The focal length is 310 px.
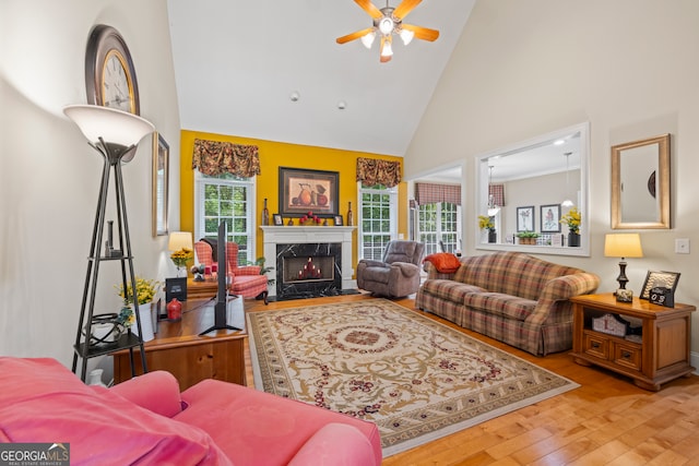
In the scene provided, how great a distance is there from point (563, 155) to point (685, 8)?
403cm

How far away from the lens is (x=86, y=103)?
170 cm

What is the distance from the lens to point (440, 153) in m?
5.45

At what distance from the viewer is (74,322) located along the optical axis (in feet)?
5.33

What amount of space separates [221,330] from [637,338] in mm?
3090

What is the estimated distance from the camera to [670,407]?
2.03 meters

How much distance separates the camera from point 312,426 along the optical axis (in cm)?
106

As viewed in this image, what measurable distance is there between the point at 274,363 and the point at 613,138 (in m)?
3.86

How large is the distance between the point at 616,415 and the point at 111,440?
8.72 feet

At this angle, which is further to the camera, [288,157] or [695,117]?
[288,157]

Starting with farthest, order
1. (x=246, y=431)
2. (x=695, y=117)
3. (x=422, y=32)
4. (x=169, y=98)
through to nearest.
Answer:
1. (x=169, y=98)
2. (x=422, y=32)
3. (x=695, y=117)
4. (x=246, y=431)

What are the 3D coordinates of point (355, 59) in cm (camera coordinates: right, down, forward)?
(9, -269, 476)

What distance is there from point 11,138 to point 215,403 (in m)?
1.27

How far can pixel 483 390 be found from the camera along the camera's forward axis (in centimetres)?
223

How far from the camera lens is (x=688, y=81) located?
253 cm

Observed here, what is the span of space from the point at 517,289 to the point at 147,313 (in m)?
3.67

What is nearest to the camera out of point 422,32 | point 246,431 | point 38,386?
point 38,386

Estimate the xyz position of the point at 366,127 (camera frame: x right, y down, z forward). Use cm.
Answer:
(32, -203, 589)

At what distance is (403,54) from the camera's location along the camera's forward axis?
4809mm

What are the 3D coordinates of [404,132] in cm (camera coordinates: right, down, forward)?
(111, -201, 616)

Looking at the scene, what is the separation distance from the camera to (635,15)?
2836 mm

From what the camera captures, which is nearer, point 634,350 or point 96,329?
point 96,329

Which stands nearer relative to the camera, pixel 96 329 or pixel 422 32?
pixel 96 329
